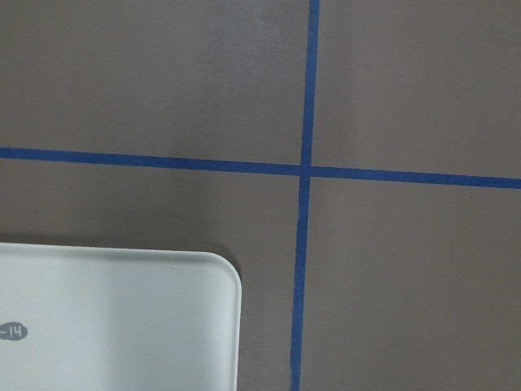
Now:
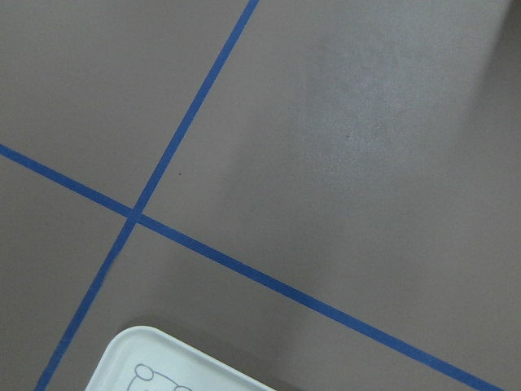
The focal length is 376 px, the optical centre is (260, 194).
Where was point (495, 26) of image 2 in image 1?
out of view
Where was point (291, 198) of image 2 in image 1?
[23, 65]
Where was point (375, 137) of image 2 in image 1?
out of view
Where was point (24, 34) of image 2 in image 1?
out of view
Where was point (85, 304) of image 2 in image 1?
out of view
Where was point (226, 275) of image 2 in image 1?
out of view
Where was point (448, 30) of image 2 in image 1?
out of view
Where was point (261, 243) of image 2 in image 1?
[9, 121]
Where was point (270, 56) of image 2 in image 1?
out of view
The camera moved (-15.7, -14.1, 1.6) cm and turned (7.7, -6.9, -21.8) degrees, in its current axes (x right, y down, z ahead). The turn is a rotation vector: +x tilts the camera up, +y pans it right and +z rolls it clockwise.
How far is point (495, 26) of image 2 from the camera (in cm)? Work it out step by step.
Same point in image 1: out of view, so can't triangulate
Depth by eye ≈ 39.7 cm
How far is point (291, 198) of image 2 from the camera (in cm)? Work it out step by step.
Same point in image 1: (23, 65)
Lens distortion: small
Corrected for the turn = (23, 65) rotated by (-7.7, 6.9, 21.8) degrees = (138, 62)
Parallax in x = 138 - 291 = -153 px
Pixels from centre = 138 - 260 = -122 px
Depth = (focal length · move right - pixels from centre · move ahead) / parallax = (376 · (-15.7) - (-122) · 1.6) / (-153) = (-5903.2 - (-195.2)) / (-153) = -5708 / (-153) = 37.3 cm
